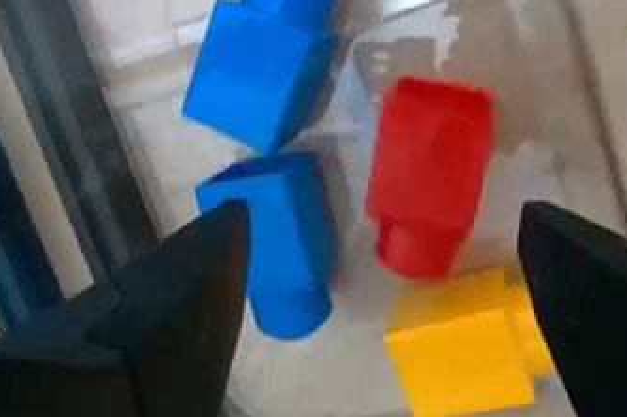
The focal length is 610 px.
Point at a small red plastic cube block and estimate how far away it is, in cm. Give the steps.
Pixel: (439, 114)
Edge pixels: (411, 278), (444, 81)
Size in pixels = √((444 − 411)² + (278 − 81)²) = 200 px
Actual size ≈ 5.9 cm
Distance from the camera = focal length × actual size / size in pixels = 610 × 5.9 / 200 = 18.0 cm
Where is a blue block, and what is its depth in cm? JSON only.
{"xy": [274, 182], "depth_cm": 18.7}
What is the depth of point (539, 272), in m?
0.097
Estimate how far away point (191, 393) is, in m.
0.077
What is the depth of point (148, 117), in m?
0.232
